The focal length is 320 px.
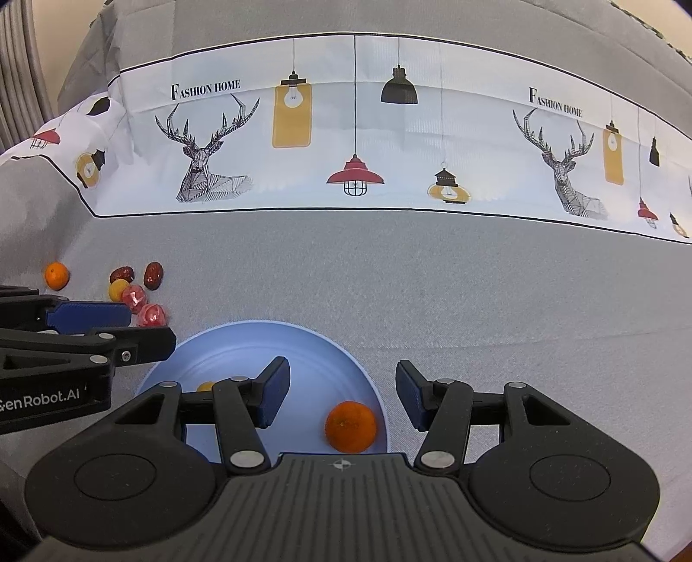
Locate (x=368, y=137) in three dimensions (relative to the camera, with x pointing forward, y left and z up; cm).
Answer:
(45.7, -4.1, 23.1)

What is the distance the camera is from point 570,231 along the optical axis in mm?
399

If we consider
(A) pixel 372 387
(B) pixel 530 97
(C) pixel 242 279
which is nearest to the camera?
(A) pixel 372 387

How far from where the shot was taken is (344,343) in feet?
0.93

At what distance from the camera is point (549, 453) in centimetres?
5.2

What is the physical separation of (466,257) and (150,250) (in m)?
0.39

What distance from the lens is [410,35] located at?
1.283 feet

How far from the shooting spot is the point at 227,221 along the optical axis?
0.41m

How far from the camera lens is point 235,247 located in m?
0.37

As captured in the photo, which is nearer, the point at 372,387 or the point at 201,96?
the point at 372,387

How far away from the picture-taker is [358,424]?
0.670 ft

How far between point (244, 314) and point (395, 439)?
0.597ft

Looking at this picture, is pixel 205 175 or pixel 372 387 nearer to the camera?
pixel 372 387

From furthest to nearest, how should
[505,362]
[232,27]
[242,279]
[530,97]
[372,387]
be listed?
[530,97] → [232,27] → [242,279] → [505,362] → [372,387]

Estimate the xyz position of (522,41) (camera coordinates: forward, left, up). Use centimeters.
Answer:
(37.0, -31.4, 43.0)

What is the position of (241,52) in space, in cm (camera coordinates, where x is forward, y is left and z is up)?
(41.0, 16.3, 38.7)

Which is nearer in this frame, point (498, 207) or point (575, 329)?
point (575, 329)

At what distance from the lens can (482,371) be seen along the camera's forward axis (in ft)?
0.85

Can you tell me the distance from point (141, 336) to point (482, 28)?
61.3 centimetres

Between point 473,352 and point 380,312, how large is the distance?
0.10 meters

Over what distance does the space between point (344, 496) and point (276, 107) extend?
0.53 metres

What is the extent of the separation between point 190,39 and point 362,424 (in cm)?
61.2

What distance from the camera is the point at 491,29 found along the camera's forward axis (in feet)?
1.21
